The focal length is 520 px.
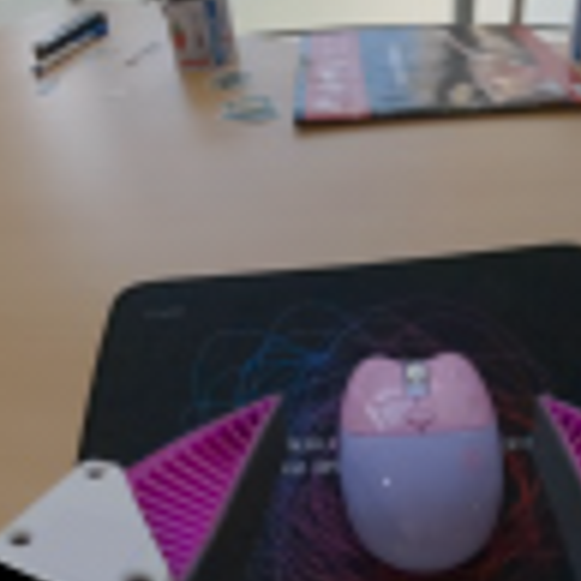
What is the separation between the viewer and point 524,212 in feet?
1.041

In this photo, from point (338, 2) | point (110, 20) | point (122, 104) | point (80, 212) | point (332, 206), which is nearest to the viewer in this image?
point (332, 206)

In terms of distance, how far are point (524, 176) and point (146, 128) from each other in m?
0.338

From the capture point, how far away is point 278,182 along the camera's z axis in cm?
37.8

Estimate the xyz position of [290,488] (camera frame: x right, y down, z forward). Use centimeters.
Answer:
(-0.4, 8.9, 22.6)

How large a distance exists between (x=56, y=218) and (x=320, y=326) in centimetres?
24.5

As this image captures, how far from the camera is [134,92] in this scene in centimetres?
52.9

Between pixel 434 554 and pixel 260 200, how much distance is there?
264 mm

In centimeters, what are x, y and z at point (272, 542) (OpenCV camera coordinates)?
(-1.3, 10.9, 21.0)

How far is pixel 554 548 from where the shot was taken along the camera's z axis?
0.180 metres

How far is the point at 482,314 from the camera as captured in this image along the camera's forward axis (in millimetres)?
270

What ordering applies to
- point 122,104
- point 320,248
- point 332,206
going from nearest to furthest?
point 320,248 → point 332,206 → point 122,104

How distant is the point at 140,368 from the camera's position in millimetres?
284

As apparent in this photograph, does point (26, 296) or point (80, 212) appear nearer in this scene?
point (26, 296)

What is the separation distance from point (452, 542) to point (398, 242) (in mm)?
194

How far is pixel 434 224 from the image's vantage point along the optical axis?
32.4 cm

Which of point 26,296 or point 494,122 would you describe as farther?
point 494,122

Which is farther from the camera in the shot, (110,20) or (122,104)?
(110,20)

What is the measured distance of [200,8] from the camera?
484mm

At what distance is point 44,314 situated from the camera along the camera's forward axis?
0.324 metres

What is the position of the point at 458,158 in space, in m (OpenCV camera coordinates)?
(0.123, -0.097, 0.366)

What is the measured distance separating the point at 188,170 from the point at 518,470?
0.319 m

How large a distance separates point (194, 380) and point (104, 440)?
2.38 inches
